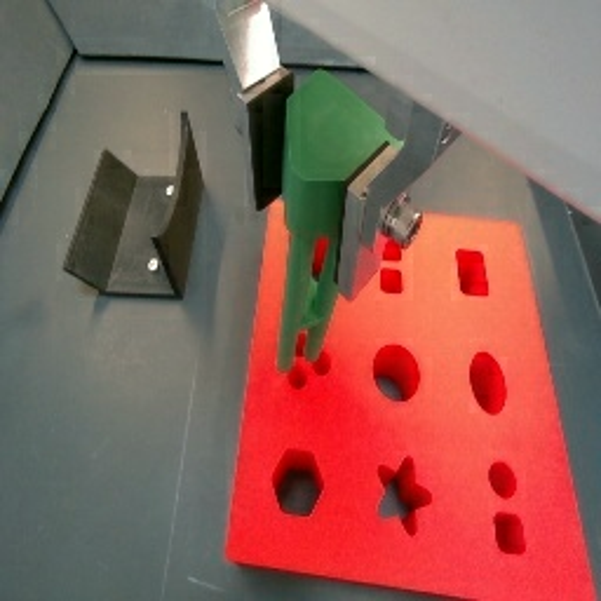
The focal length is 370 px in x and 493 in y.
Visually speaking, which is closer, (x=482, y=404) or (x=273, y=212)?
(x=482, y=404)

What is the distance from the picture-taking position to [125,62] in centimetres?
51.7

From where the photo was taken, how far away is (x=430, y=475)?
0.817ft

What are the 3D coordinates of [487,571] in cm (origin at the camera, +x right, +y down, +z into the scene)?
(12.1, 12.7, 22.6)

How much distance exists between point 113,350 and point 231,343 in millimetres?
111

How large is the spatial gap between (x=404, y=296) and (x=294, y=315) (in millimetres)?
142

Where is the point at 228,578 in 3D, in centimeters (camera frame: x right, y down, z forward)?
(-4.8, 15.6, 27.1)

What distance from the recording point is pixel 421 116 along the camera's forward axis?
97 millimetres

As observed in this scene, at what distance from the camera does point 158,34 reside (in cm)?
50.5

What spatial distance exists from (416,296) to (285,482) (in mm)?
156

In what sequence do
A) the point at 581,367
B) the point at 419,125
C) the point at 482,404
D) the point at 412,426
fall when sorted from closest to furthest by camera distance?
the point at 419,125, the point at 412,426, the point at 482,404, the point at 581,367

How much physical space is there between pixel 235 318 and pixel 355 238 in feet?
0.774

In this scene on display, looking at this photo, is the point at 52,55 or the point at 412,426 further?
the point at 52,55

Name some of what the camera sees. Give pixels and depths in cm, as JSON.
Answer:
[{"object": "fixture", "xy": [132, 212], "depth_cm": 40.1}]

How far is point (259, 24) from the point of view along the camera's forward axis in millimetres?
131

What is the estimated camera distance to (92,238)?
36.4 centimetres

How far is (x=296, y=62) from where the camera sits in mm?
500

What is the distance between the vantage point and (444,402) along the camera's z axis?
269mm
